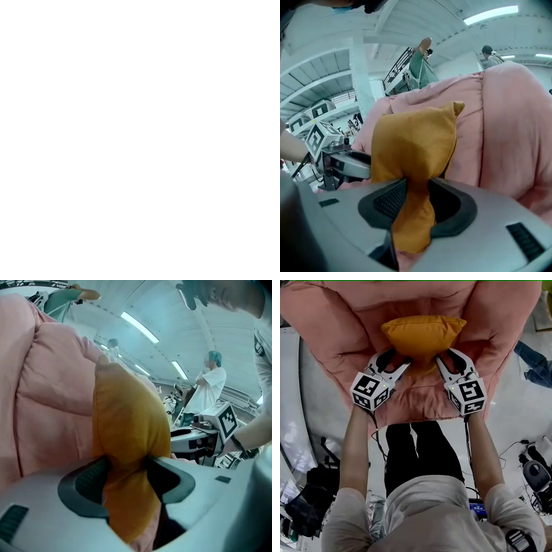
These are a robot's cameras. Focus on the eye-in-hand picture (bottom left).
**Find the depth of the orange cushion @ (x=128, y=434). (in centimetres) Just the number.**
8.7

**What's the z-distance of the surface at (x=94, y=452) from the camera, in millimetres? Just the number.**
87

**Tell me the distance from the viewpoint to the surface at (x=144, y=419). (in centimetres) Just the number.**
9.5

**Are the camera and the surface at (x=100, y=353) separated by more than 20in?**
Nope

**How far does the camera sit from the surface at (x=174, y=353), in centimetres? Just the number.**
248.1

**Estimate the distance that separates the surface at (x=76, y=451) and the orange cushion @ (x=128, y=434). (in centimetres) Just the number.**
15.4

